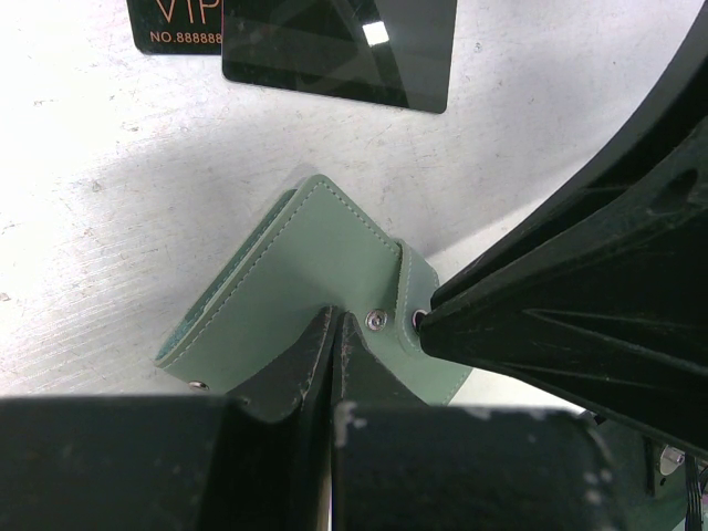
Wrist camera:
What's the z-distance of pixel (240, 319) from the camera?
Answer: Close to 5.5 in.
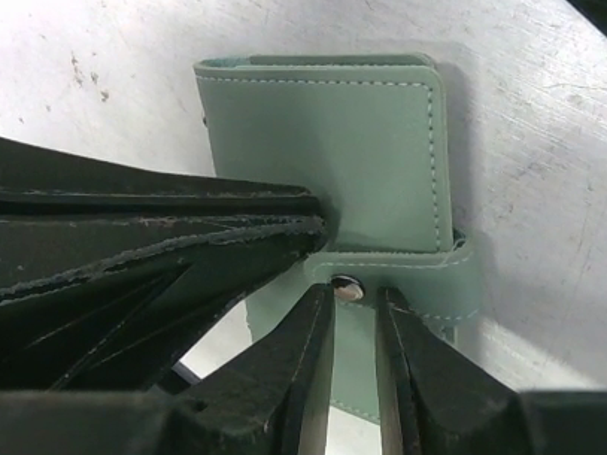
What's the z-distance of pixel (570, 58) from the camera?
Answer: Close to 4.4 in.
